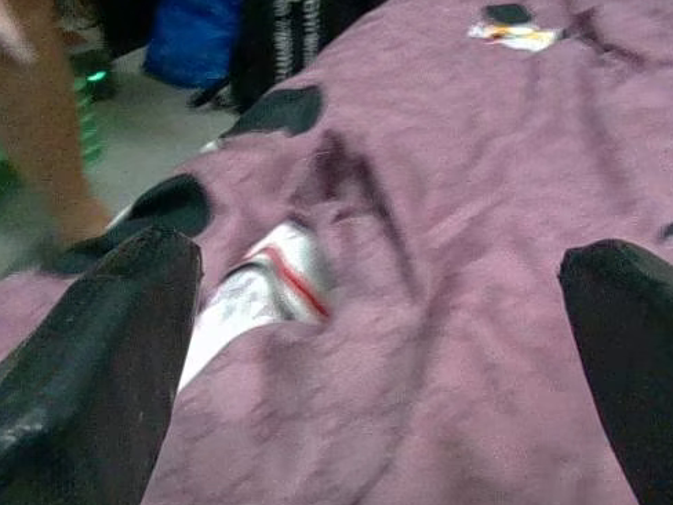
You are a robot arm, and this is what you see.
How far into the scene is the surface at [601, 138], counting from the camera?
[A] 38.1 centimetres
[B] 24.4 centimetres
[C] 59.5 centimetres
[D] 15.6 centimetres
A
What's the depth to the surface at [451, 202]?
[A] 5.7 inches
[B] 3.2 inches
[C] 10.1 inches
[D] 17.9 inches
C
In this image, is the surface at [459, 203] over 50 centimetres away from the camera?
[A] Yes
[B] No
B
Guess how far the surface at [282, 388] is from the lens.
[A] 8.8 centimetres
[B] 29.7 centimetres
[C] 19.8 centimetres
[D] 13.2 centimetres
D
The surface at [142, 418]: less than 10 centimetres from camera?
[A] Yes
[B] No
A
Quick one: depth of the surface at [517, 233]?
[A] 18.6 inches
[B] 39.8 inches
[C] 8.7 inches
C
